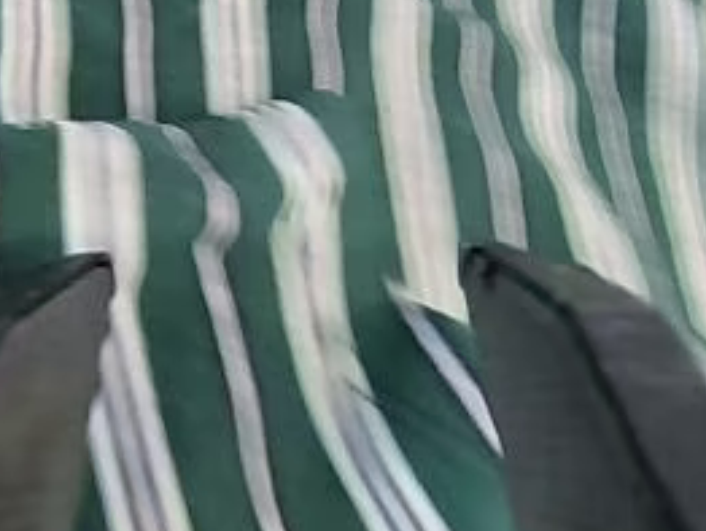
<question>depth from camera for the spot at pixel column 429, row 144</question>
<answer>about 15.0 centimeters</answer>
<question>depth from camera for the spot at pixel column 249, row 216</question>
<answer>about 12.8 centimeters</answer>
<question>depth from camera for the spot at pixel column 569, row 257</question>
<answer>about 16.0 centimeters</answer>
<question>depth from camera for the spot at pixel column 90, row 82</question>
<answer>about 13.2 centimeters</answer>
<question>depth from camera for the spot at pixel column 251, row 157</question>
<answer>about 13.2 centimeters</answer>
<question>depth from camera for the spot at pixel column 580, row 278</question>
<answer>about 8.6 centimeters</answer>
